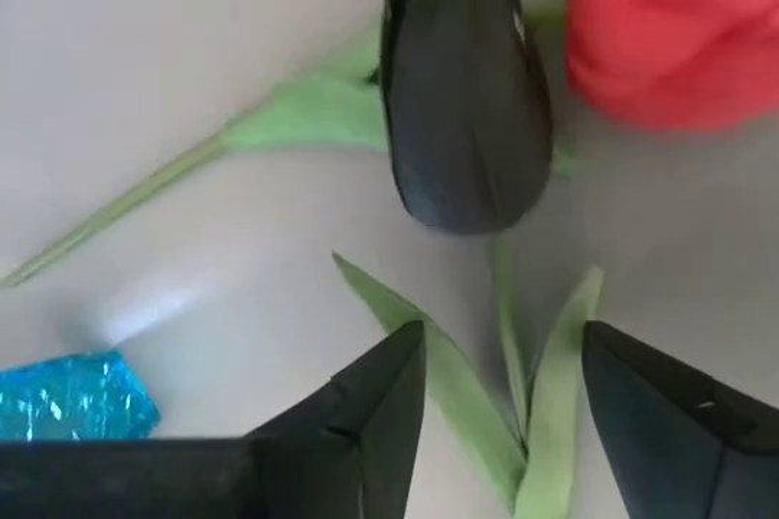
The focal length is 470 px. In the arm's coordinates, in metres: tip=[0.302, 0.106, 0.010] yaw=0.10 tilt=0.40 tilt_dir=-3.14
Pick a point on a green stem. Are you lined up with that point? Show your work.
Green stem: pixel (209, 149)
Spot straight below the gripper: (522, 316)
Error right in the image ≈ -0.102 m
Error up in the image ≈ 0.039 m
Image right, in the arm's axes = (cos(yaw), sin(yaw)) = (cos(0.10), sin(0.10)) = (0.995, 0.100)
Image up, in the arm's axes = (-sin(yaw), cos(yaw)) = (-0.100, 0.995)
Move = error right * image right + error up * image up = -0.102 * (0.995, 0.100) + 0.039 * (-0.100, 0.995) = (-0.105, 0.029) m
Target = tip + move = (0.302, 0.106) + (-0.105, 0.029) = (0.197, 0.135) m
Length of the move = sqrt((-0.105)^2 + 0.029^2) = 0.109 m
Lined up (within 0.02 m)? 0.109 >= 0.02, so no
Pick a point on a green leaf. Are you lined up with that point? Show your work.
Green leaf: pixel (543, 498)
Spot straight below the gripper: (522, 316)
Error right in the image ≈ 0.010 m
Error up in the image ≈ -0.050 m
Image right, in the arm's axes = (cos(yaw), sin(yaw)) = (cos(0.10), sin(0.10)) = (0.995, 0.100)
Image up, in the arm's axes = (-sin(yaw), cos(yaw)) = (-0.100, 0.995)
Move = error right * image right + error up * image up = 0.010 * (0.995, 0.100) + (-0.050) * (-0.100, 0.995) = (0.015, -0.049) m
Target = tip + move = (0.302, 0.106) + (0.015, -0.049) = (0.317, 0.057) m
Length of the move = sqrt(0.015^2 + (-0.049)^2) = 0.051 m
Lined up (within 0.02 m)? 0.051 >= 0.02, so no
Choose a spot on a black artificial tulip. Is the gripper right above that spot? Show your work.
Black artificial tulip: pixel (463, 74)
Spot straight below the gripper: (522, 316)
Error right in the image ≈ -0.002 m
Error up in the image ≈ 0.057 m
Image right, in the arm's axes = (cos(yaw), sin(yaw)) = (cos(0.10), sin(0.10)) = (0.995, 0.100)
Image up, in the arm's axes = (-sin(yaw), cos(yaw)) = (-0.100, 0.995)
Move = error right * image right + error up * image up = -0.002 * (0.995, 0.100) + 0.057 * (-0.100, 0.995) = (-0.008, 0.057) m
Target = tip + move = (0.302, 0.106) + (-0.008, 0.057) = (0.294, 0.163) m
Length of the move = sqrt((-0.008)^2 + 0.057^2) = 0.058 m
Lined up (within 0.02 m)? 0.058 >= 0.02, so no
